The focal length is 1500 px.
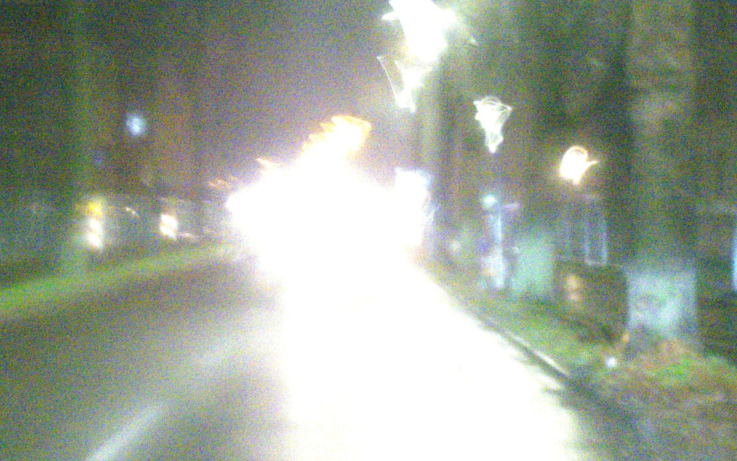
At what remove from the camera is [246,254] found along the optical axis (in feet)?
232

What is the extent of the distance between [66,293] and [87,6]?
687cm

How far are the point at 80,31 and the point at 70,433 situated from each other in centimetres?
2092

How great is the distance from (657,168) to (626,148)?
13.4 inches

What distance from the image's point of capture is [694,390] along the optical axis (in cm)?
1142

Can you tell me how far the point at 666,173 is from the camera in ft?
44.0

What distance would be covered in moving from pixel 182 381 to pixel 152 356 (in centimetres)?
253

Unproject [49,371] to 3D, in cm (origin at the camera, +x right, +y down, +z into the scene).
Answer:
(-290, 128, 1362)

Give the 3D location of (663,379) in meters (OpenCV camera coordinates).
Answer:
(2.37, 1.19, 12.01)

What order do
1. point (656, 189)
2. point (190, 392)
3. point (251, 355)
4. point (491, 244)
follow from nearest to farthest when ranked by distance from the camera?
point (190, 392) < point (656, 189) < point (251, 355) < point (491, 244)

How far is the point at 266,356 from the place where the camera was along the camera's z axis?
52.3 ft

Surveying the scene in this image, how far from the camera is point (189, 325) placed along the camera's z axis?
64.5 ft

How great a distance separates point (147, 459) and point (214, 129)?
47152 mm

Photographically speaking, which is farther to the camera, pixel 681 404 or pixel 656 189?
pixel 656 189

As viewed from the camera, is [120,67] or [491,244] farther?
[491,244]

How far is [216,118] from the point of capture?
182ft

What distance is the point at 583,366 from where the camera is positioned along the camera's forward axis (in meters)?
14.1

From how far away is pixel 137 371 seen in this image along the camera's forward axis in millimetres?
13786

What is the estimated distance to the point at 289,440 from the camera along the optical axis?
9.84 meters

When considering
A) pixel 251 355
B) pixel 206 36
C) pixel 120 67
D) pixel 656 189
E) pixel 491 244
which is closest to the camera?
pixel 656 189

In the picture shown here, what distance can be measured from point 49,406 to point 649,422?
14.5 feet

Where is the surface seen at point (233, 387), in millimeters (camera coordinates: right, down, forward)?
(-1150, 1323, 12736)

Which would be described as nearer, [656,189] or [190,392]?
[190,392]
